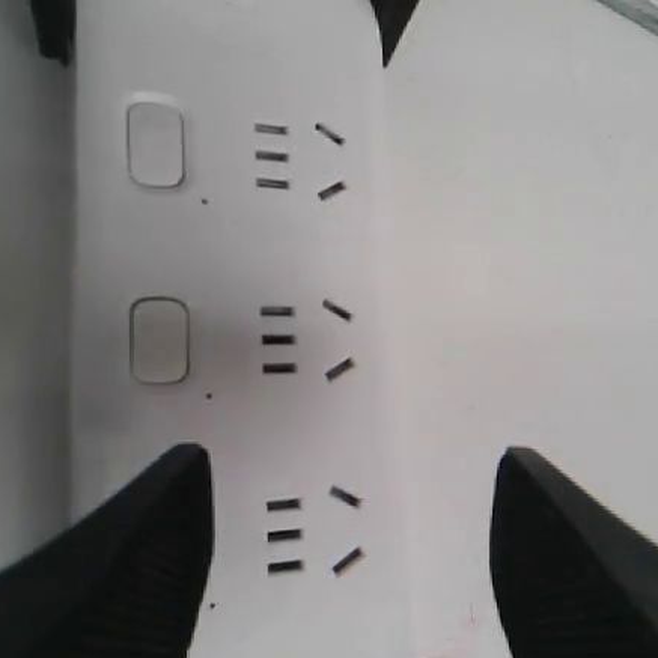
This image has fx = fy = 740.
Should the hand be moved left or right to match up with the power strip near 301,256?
Compared with the jaws, the power strip near 301,256 is off to the left.

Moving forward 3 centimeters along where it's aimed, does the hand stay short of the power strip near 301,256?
Yes.

